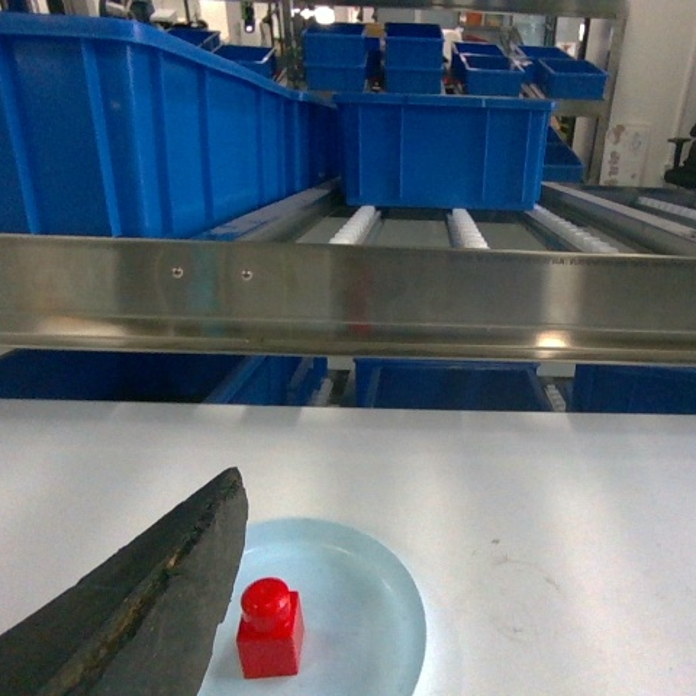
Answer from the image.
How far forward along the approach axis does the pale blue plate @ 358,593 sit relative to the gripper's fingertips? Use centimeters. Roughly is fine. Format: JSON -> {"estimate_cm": 18}
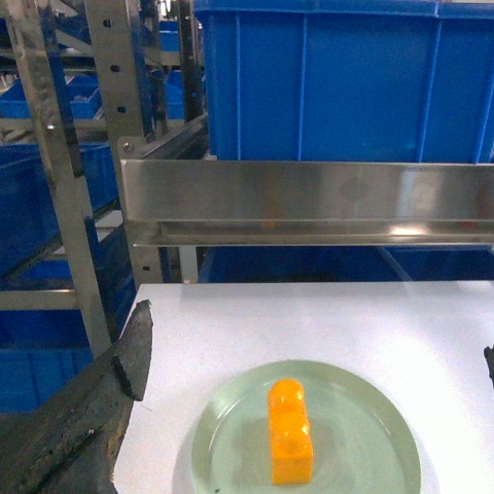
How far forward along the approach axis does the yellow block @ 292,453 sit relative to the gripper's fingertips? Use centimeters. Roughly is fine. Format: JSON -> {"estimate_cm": 11}
